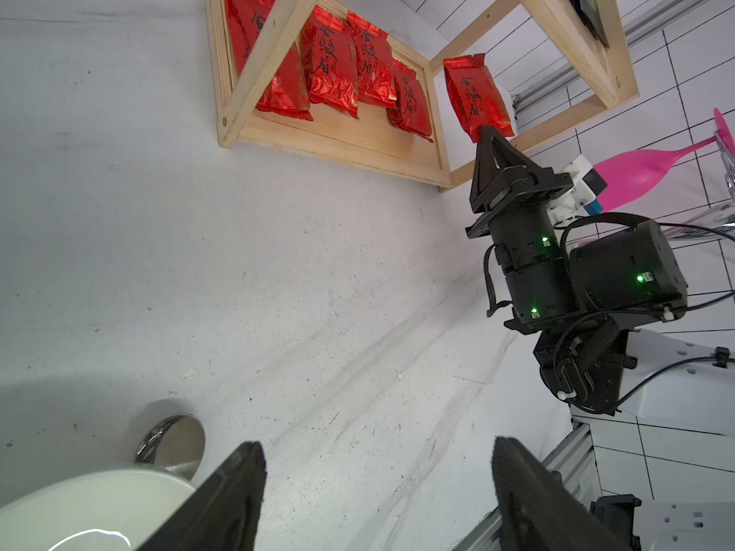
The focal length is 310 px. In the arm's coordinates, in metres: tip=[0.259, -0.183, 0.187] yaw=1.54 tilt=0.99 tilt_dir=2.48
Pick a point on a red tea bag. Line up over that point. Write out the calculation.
Red tea bag: pixel (325, 39)
Where the gripper would land: (207, 406)
Gap right in the image ≈ 0.046 m
Gap up in the image ≈ 0.300 m
Image right, in the arm's axes = (cos(yaw), sin(yaw)) = (cos(1.54), sin(1.54)) = (0.031, 1.000)
Image up, in the arm's axes = (-sin(yaw), cos(yaw)) = (-1.000, 0.031)
Move = gap right * image right + gap up * image up = 0.046 * (0.031, 1.000) + 0.300 * (-1.000, 0.031) = (-0.299, 0.055) m
New position = tip + move = (0.259, -0.183) + (-0.299, 0.055) = (-0.040, -0.128) m
Distance to move = sqrt((-0.299)^2 + 0.055^2) = 0.304 m
Lined up already (within 0.02 m)? 0.304 >= 0.02, so no
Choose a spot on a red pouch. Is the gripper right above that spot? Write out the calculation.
Red pouch: pixel (476, 98)
Where the gripper would land: (207, 406)
Gap right in the image ≈ 0.196 m
Gap up in the image ≈ 0.286 m
Image right, in the arm's axes = (cos(yaw), sin(yaw)) = (cos(1.54), sin(1.54)) = (0.031, 1.000)
Image up, in the arm's axes = (-sin(yaw), cos(yaw)) = (-1.000, 0.031)
Move = gap right * image right + gap up * image up = 0.196 * (0.031, 1.000) + 0.286 * (-1.000, 0.031) = (-0.280, 0.205) m
New position = tip + move = (0.259, -0.183) + (-0.280, 0.205) = (-0.021, 0.022) m
Distance to move = sqrt((-0.280)^2 + 0.205^2) = 0.347 m
Lined up (within 0.02 m)? 0.347 >= 0.02, so no
